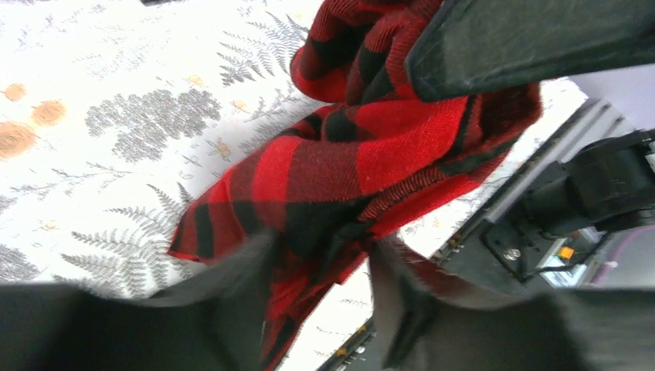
[request] Need the camera-distance difference: the surface at [58, 22] minus the surface at [401, 97].
[reply] Roughly 0.270 m
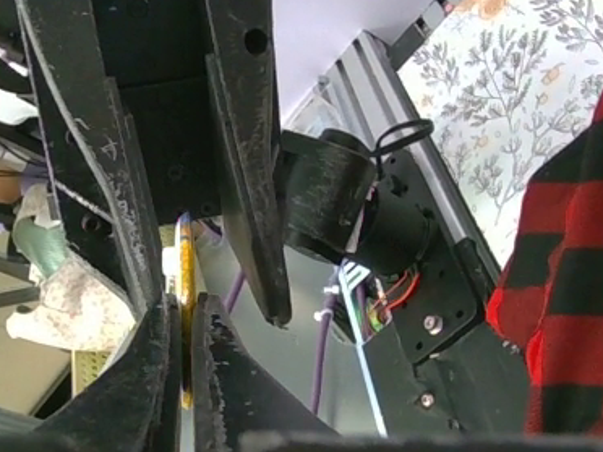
[request] Need the camera-distance difference: the surface at [149, 120] minus the surface at [135, 238].
[reply] Roughly 0.043 m
